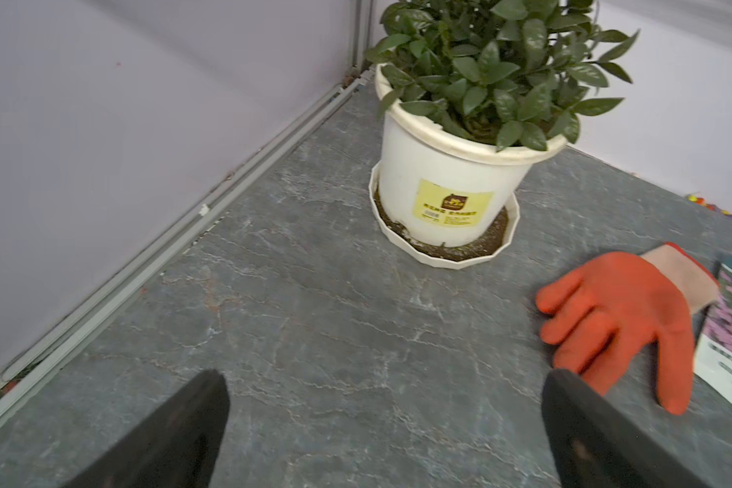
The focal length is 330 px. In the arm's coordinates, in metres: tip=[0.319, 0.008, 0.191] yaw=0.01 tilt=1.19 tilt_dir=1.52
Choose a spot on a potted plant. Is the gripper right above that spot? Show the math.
Potted plant: at (444, 183)
Where the gripper would land: (339, 459)
Offset right in the picture ≈ 0.067 m
Offset up in the picture ≈ 0.160 m
Picture right, in the arm's axes = (cos(yaw), sin(yaw)) = (cos(0.01), sin(0.01)) = (1.000, 0.010)
Picture up, in the arm's axes = (-sin(yaw), cos(yaw)) = (-0.010, 1.000)
Move = offset right × picture right + offset up × picture up = 0.067 × (1.000, 0.010) + 0.160 × (-0.010, 1.000) = (0.065, 0.161) m
Target = tip + move = (0.319, 0.008) + (0.065, 0.161) = (0.384, 0.169) m
Length of the move = √(0.065² + 0.161²) = 0.174 m
Lined up (within 0.02 m)? 0.174 ≥ 0.02, so no
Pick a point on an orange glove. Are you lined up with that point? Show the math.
Orange glove: at (619, 318)
Where the gripper would land: (339, 459)
Offset right in the picture ≈ 0.249 m
Offset up in the picture ≈ 0.100 m
Picture right, in the arm's axes = (cos(yaw), sin(yaw)) = (cos(0.01), sin(0.01)) = (1.000, 0.010)
Picture up, in the arm's axes = (-sin(yaw), cos(yaw)) = (-0.010, 1.000)
Move = offset right × picture right + offset up × picture up = 0.249 × (1.000, 0.010) + 0.100 × (-0.010, 1.000) = (0.248, 0.102) m
Target = tip + move = (0.319, 0.008) + (0.248, 0.102) = (0.567, 0.110) m
Length of the move = √(0.248² + 0.102²) = 0.268 m
Lined up (within 0.02 m)? 0.268 ≥ 0.02, so no
